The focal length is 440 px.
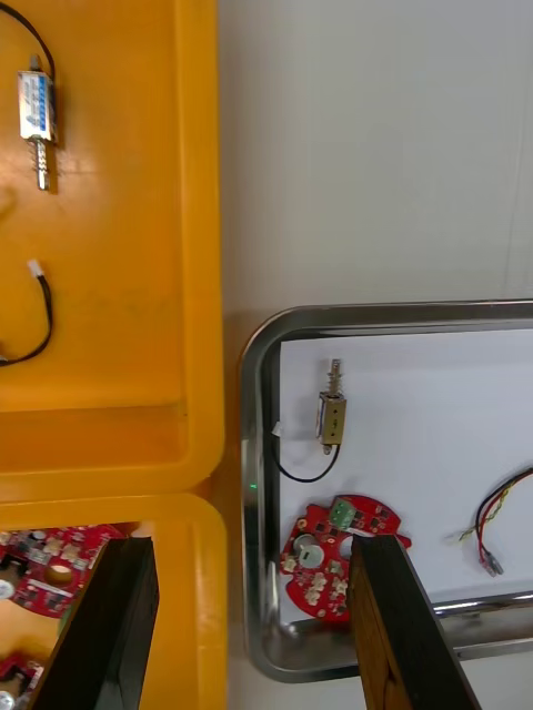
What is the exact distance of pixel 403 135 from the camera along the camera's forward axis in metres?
0.251

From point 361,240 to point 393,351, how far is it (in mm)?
73

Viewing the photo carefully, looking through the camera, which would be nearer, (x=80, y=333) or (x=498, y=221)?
(x=80, y=333)

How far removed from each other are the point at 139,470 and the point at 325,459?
0.132m

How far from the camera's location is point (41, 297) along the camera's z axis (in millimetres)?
243

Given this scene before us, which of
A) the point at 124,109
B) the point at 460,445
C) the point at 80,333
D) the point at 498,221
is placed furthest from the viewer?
the point at 460,445

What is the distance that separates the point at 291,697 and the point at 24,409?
295 millimetres

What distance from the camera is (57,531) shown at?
0.260m

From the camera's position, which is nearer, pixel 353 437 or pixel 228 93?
pixel 228 93

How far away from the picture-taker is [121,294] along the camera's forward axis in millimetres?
249

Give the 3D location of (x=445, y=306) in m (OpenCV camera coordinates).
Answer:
(0.107, -0.021, 0.246)

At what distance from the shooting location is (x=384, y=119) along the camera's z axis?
0.248 meters

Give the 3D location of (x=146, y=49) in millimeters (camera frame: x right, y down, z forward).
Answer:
(-57, -152, 223)

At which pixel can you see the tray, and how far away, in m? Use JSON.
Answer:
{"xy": [253, 466], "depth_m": 0.256}

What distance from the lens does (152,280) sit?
0.817 ft

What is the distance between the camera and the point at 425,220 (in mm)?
265

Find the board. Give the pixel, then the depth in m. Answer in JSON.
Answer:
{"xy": [327, 549], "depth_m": 0.295}

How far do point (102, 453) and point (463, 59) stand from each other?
0.293 metres

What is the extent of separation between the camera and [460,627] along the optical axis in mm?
316
